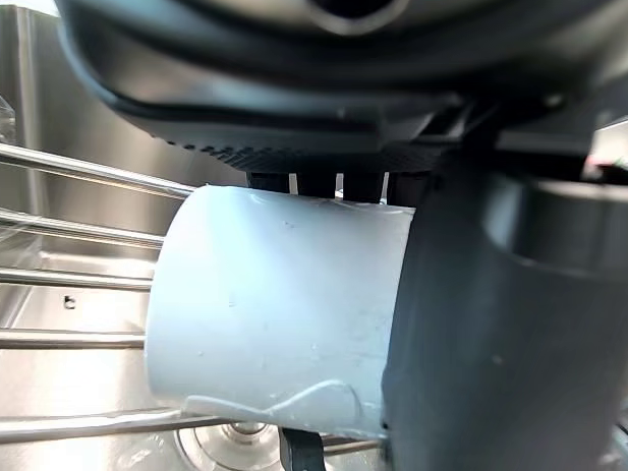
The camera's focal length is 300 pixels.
Can you see whether the surface at (191, 270) or the surface at (404, 27) is farther from the camera? -> The surface at (191, 270).
Distance of the surface at (269, 413) from the lens? -> About 2.5 inches.
How far are the surface at (269, 413) and the surface at (404, 27) from each other? -> About 2.9 inches.
Please tell me whether the surface at (250, 236) or the surface at (474, 215) is farther from the camera. -> The surface at (250, 236).
